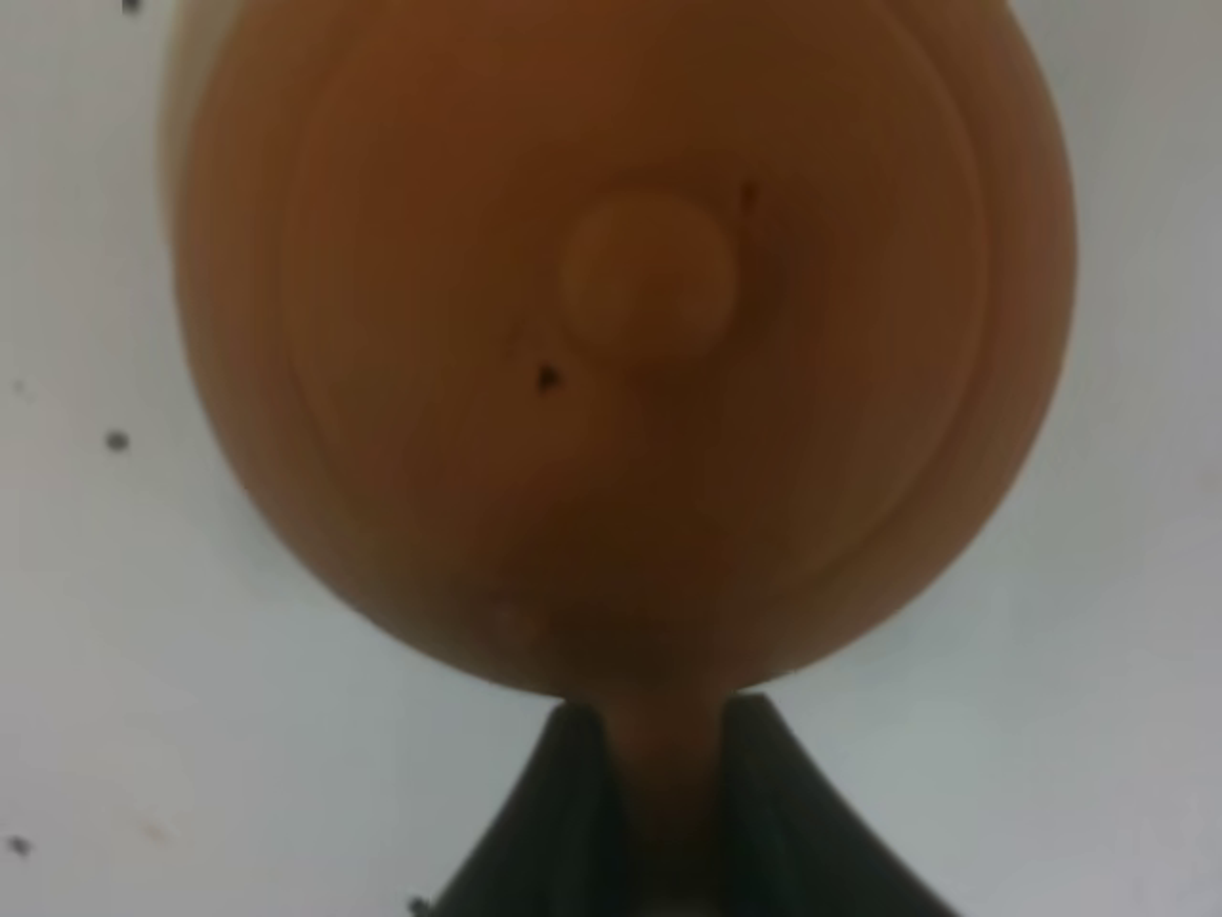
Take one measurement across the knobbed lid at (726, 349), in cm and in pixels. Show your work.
Actual span: about 12.4 cm
Edge pixels: (189, 349), (1062, 349)
Span in the image = 1062 - 189 = 873 px
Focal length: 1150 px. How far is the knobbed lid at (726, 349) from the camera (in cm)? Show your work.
Depth = focal length * actual span / span in the image = 1150 * 12.4 / 873 = 16.3 cm
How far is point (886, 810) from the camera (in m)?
0.18
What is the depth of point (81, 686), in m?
0.17
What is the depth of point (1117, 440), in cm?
16.8
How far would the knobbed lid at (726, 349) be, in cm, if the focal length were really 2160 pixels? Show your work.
Depth = focal length * actual span / span in the image = 2160 * 12.4 / 873 = 30.7 cm
